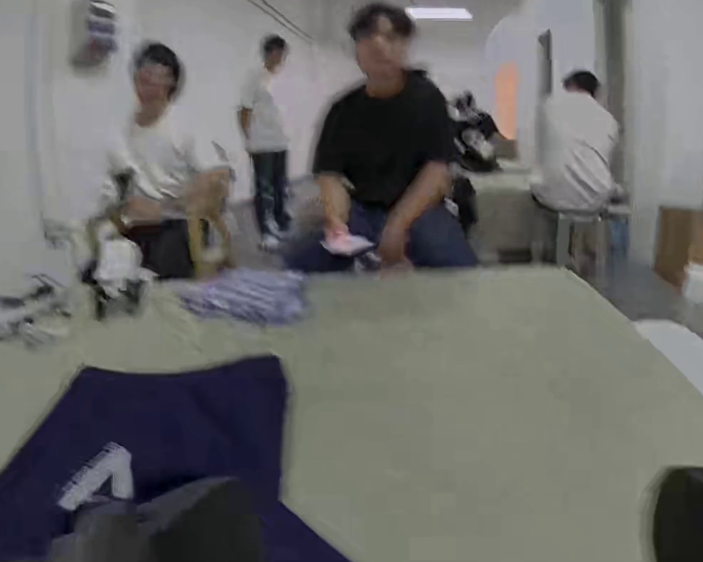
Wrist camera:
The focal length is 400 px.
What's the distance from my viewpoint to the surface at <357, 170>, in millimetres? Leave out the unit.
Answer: 1345
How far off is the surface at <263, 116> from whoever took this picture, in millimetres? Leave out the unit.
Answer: 3045
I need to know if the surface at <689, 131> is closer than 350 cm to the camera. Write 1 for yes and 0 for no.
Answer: 1
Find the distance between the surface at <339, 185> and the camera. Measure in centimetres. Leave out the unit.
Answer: 135.9
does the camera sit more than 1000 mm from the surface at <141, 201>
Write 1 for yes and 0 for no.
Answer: 1
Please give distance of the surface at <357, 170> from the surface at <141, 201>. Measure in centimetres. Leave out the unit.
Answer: 86.6
